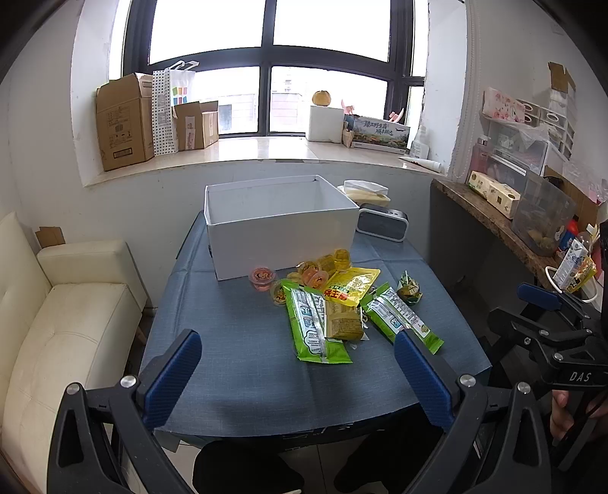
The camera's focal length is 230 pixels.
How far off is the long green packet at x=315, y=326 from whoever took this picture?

roughly 30.2 centimeters

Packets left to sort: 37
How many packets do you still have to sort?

I still have 37 packets to sort.

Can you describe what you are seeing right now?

I see a blue-covered table with a large white box and a pile of colourful packets in front of it, with a window behind, a cream sofa on the left and a cluttered wooden shelf on the right.

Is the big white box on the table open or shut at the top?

Open at the top

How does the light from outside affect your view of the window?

The daylight is so bright that the window panes look mostly washed out.

